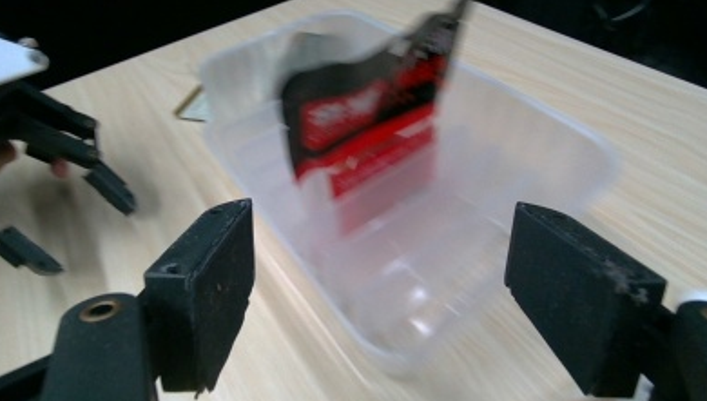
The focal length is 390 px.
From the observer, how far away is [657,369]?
0.065m

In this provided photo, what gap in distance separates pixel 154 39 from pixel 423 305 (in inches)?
39.73

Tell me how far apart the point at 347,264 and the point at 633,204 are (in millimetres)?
206

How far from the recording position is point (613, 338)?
2.69 inches

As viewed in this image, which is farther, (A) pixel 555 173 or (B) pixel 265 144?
(B) pixel 265 144

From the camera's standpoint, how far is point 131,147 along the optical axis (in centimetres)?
35.2

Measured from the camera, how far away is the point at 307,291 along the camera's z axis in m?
0.248

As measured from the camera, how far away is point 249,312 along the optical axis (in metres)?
0.241

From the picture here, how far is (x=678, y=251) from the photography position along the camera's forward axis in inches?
9.89

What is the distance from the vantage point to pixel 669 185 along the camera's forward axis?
0.938ft

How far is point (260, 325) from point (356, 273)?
2.62 inches

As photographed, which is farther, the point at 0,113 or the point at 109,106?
the point at 109,106

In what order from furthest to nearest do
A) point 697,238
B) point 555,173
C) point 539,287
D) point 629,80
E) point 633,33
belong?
point 633,33 > point 629,80 > point 697,238 > point 555,173 > point 539,287

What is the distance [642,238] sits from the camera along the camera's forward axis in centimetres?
25.8

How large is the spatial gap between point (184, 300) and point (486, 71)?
40.1cm

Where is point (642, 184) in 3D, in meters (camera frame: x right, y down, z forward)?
(0.208, -0.012, 0.288)

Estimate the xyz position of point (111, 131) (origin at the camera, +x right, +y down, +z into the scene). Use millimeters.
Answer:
(-235, -67, 371)
